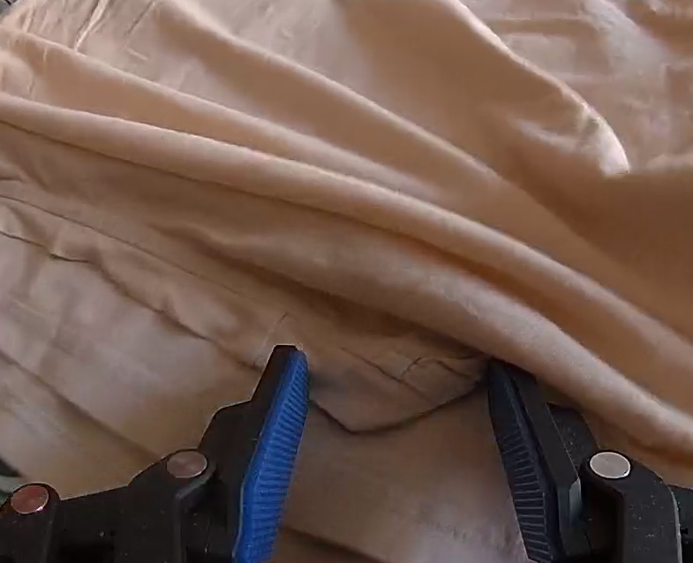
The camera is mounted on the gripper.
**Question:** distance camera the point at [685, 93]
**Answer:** 20.8 cm

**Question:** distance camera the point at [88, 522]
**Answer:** 7.7 cm

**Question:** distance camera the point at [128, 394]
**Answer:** 16.2 cm

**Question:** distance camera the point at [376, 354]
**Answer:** 15.4 cm

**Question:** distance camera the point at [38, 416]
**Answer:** 16.5 cm

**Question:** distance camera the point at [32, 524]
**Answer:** 7.0 cm

